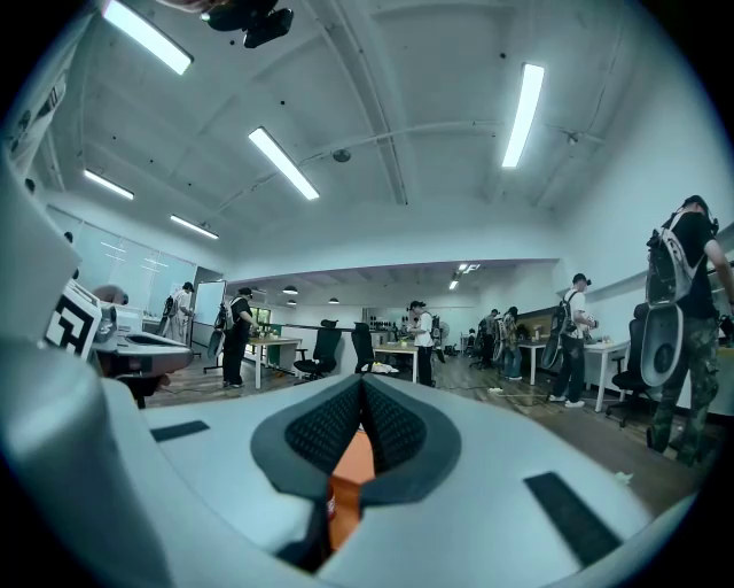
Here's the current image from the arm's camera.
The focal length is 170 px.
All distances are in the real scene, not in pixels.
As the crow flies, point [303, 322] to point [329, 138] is 5.45 metres.
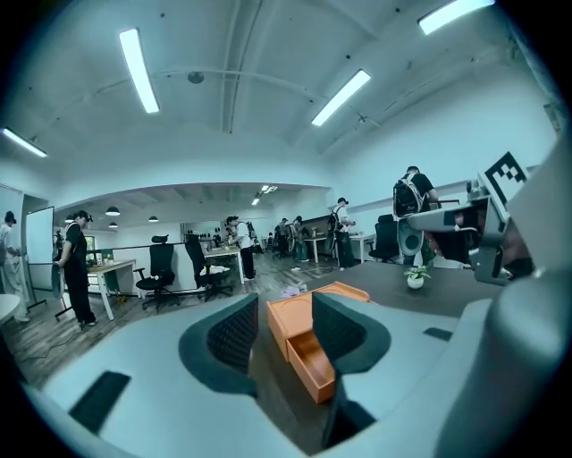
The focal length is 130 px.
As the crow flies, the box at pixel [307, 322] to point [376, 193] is 3.20 metres.
